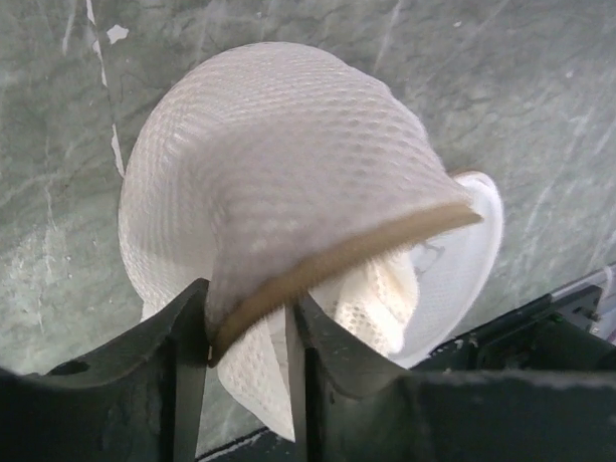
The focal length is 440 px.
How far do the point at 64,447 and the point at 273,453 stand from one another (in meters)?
0.307

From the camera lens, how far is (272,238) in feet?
0.371

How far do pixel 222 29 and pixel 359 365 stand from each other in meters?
0.174

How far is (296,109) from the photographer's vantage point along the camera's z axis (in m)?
0.142

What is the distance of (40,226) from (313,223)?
5.42 inches

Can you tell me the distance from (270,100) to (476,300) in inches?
12.14

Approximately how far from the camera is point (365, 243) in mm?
108

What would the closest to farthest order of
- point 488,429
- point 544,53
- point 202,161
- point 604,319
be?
point 488,429 → point 202,161 → point 544,53 → point 604,319

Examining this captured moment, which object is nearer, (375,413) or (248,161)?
(375,413)

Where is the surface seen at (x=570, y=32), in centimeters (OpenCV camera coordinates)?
(19.0, -14.5, 33.5)

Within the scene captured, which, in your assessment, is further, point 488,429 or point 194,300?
point 194,300

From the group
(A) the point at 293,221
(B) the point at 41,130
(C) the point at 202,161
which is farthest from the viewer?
(B) the point at 41,130

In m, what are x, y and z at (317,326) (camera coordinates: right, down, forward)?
(0.002, 0.022, 0.099)

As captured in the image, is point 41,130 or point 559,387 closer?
point 559,387

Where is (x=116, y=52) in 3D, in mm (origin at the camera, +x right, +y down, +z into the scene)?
(-81, -75, 176)

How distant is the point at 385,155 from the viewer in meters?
0.123

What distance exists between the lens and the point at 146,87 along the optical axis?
0.187m

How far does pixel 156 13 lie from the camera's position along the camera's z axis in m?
0.180

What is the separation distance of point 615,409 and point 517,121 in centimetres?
34.3

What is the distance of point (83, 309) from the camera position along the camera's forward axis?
8.03 inches

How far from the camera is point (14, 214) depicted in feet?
0.570

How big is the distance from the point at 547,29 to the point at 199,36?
256 millimetres

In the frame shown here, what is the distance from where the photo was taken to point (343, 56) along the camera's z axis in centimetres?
23.7
